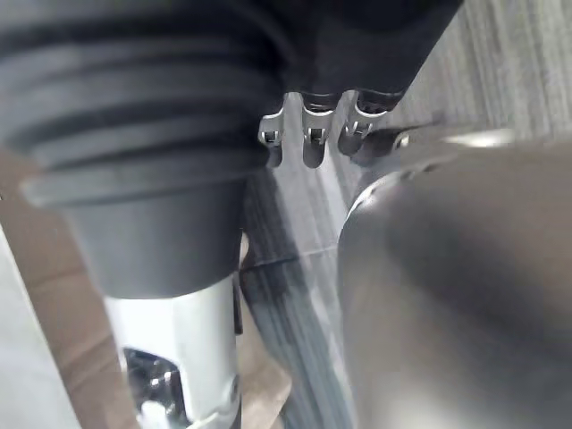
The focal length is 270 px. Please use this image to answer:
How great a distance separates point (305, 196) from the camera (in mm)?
607

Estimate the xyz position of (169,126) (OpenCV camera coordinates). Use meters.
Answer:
(-0.019, -0.017, 0.048)

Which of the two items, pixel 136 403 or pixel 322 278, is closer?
pixel 136 403

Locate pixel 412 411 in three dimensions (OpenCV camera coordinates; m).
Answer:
(0.031, 0.043, 0.063)

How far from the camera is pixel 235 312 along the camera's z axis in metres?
0.08

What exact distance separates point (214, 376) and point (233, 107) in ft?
0.20

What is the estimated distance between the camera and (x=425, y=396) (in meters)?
0.06

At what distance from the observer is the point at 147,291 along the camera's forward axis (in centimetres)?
5.7

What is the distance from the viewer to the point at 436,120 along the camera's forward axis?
0.51 metres

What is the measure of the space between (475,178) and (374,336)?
5.4cm

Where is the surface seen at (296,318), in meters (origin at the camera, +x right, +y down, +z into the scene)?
(0.046, 0.241, 0.699)

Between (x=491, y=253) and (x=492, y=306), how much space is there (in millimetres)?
13

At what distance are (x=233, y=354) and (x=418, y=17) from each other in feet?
0.33

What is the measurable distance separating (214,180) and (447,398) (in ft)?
0.22

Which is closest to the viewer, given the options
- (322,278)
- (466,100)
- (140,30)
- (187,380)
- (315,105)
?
(140,30)

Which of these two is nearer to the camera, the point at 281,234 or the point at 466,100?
the point at 466,100

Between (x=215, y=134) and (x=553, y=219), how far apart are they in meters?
0.08

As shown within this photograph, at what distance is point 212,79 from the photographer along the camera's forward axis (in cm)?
4.8

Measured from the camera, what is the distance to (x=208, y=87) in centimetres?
4.8

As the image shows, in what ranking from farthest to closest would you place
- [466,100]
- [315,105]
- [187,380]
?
[466,100] → [315,105] → [187,380]

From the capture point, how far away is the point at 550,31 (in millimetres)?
423

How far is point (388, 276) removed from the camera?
8.2 centimetres

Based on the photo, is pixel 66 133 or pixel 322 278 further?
pixel 322 278
